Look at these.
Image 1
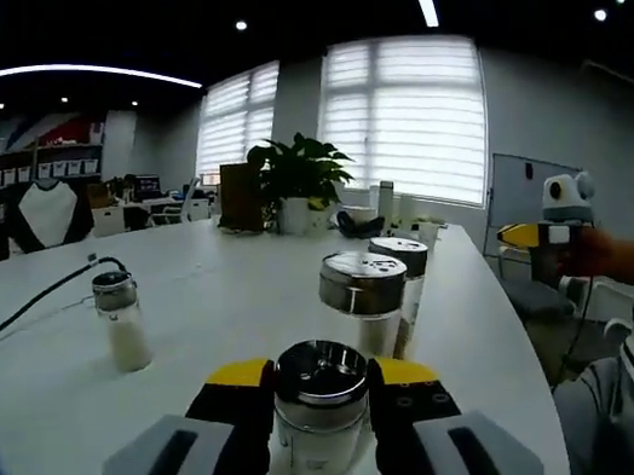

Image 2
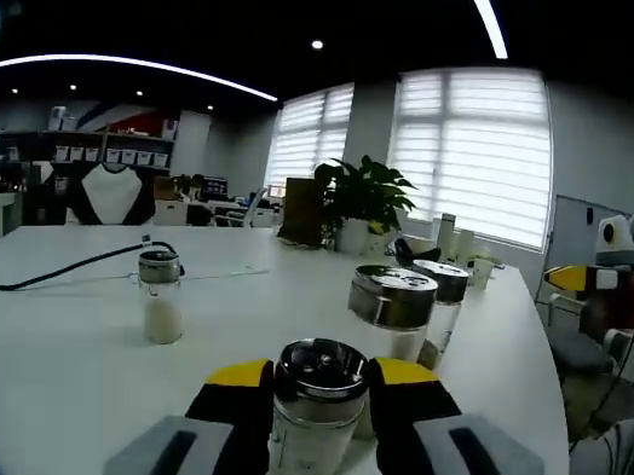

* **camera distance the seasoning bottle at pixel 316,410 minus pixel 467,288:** -22 in
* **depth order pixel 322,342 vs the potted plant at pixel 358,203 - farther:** The potted plant at pixel 358,203
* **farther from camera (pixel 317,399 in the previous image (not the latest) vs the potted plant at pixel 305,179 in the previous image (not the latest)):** The potted plant at pixel 305,179 in the previous image (not the latest)
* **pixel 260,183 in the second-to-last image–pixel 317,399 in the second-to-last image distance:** 34 in
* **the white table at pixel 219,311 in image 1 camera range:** 12 in
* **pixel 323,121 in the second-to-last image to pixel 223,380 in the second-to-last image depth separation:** 98 in
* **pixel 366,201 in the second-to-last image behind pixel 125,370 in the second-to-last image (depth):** 89 in
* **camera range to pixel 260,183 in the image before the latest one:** 35 in
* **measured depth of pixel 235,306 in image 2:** 13 in
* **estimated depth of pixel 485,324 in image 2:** 15 in
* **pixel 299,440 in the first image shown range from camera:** 3 in
